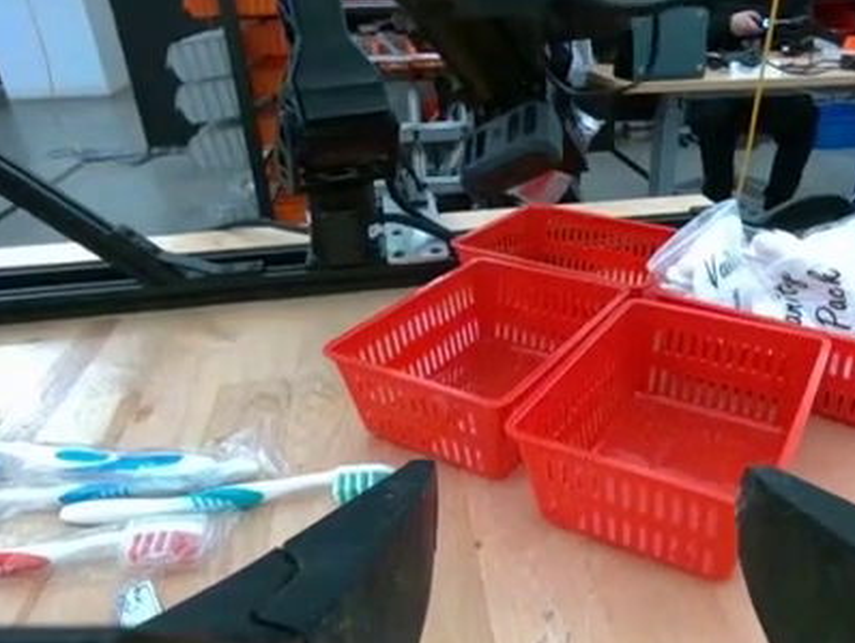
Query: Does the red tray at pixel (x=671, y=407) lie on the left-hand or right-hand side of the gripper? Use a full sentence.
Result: To bring the tool in line with the red tray at pixel (x=671, y=407), nudge it right.
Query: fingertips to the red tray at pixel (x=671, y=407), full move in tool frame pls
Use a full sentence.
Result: Move the gripper 81 millimeters right, 109 millimeters down and 279 millimeters forward.
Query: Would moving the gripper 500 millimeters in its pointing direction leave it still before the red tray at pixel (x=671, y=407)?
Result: No.
